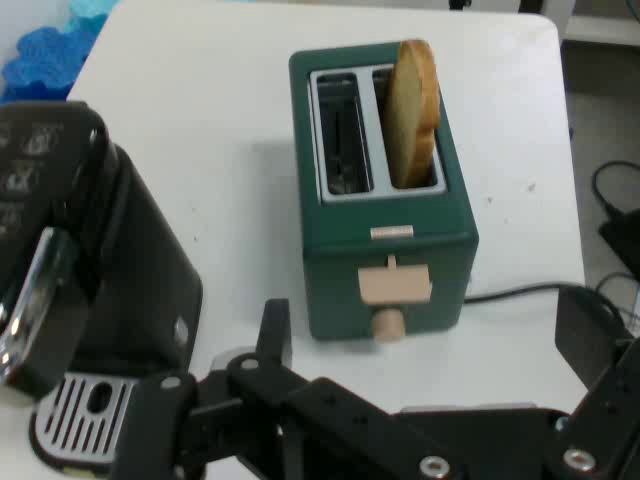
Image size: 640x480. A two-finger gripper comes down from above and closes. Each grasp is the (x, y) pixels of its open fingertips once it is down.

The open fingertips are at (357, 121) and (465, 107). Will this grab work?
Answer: Yes

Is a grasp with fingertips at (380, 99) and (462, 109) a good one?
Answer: Yes

